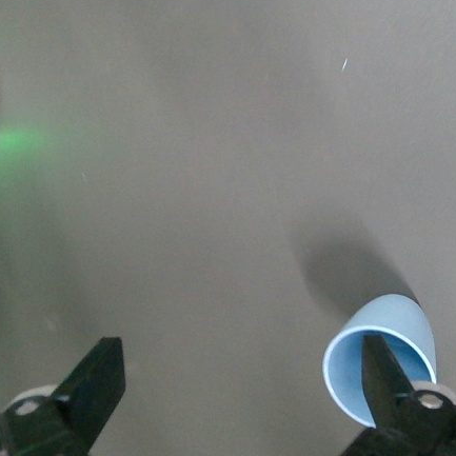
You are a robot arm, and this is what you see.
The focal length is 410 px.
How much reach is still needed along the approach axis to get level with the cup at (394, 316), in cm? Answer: 12.5
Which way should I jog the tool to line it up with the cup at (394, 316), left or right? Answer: right
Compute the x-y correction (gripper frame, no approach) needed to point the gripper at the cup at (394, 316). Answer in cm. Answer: right: 9.9, down: 2.7
